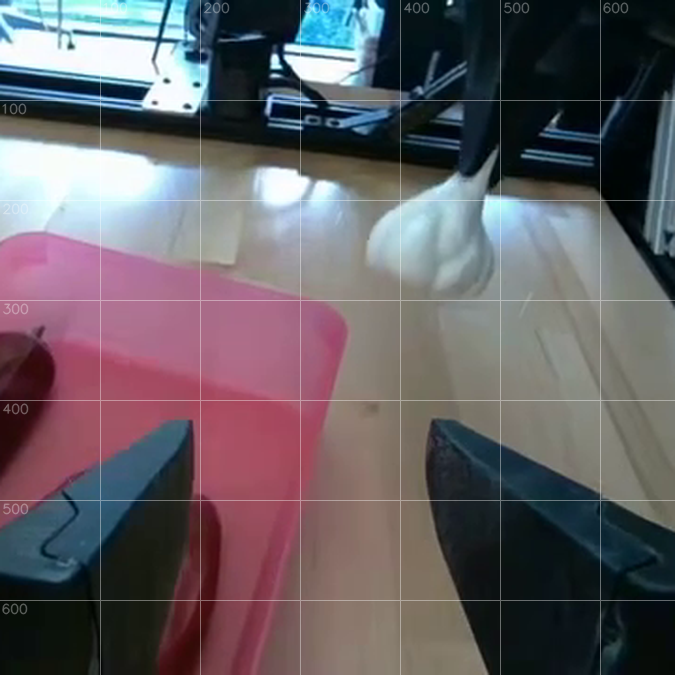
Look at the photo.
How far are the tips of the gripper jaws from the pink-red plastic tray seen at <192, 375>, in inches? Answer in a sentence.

From the fingertips, the distance to the pink-red plastic tray seen at <192, 375> comes to 9.5 inches.

